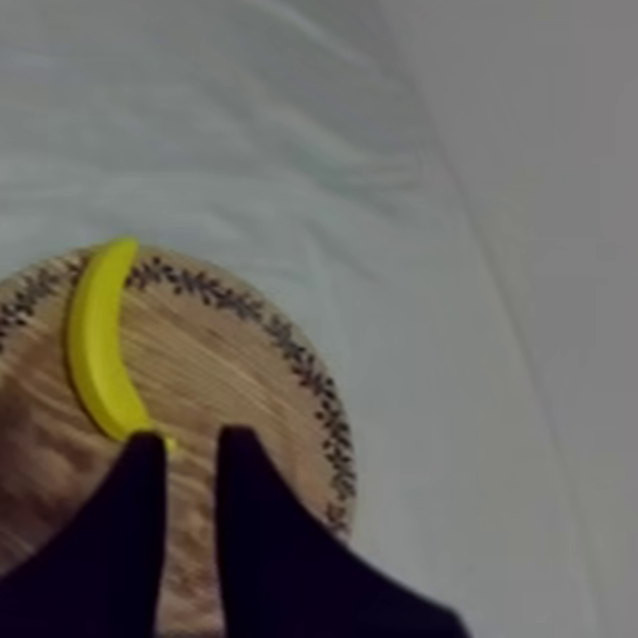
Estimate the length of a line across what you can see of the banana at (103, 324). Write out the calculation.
Physical size ≈ 12.2 cm
Endpoints: (97, 250), (114, 438)
Size in the image = √((114 - 97)² + (438 - 250)²) = 189 px
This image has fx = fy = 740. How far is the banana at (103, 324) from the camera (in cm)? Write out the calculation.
Depth = focal length · physical size / size in the image = 740 · 12.2 / 189 = 47.8 cm
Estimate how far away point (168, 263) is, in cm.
52.6
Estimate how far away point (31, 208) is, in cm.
50.9
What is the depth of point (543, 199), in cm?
62.9
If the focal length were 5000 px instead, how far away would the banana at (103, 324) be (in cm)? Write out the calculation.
Depth = focal length · physical size / size in the image = 5000 · 12.2 / 189 = 322.8 cm
